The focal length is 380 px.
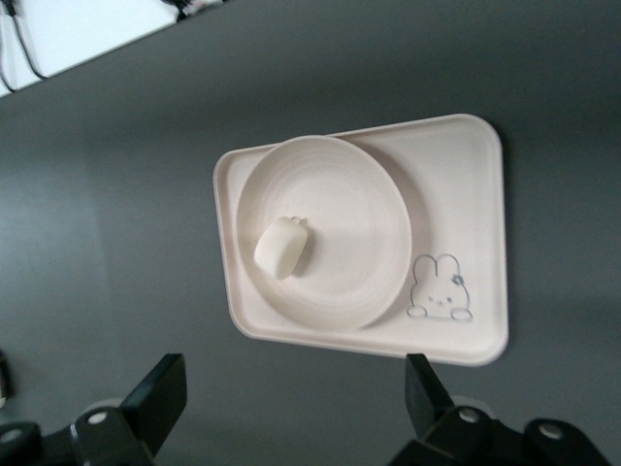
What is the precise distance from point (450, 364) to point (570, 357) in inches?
3.75

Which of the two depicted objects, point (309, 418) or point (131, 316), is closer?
point (309, 418)

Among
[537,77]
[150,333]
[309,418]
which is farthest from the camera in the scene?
[150,333]

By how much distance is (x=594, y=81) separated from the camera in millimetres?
272

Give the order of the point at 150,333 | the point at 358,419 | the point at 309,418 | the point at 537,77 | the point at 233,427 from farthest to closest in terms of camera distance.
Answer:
the point at 150,333 → the point at 233,427 → the point at 309,418 → the point at 358,419 → the point at 537,77

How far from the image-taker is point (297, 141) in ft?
1.22

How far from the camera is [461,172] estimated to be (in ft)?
1.04

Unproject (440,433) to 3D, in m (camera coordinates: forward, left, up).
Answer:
(0.098, -0.033, -0.052)

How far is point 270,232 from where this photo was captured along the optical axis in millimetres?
368

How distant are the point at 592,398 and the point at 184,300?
0.44 metres

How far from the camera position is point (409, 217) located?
1.124ft

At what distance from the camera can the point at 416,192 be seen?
1.106 ft

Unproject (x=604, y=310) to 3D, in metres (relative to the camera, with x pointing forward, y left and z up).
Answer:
(0.289, -0.226, -0.059)

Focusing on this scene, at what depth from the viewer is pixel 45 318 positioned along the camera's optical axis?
0.66m

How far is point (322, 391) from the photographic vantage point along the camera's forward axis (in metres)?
0.42

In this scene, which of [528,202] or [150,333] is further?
[150,333]

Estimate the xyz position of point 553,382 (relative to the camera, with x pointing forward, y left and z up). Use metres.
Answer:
(0.312, -0.202, -0.124)

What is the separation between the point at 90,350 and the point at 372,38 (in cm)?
61.7

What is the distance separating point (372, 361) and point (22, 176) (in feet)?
2.10

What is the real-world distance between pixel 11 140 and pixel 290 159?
21.39 inches

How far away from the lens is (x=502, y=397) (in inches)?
13.07

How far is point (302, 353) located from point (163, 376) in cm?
30.5

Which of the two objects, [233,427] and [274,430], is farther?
[233,427]
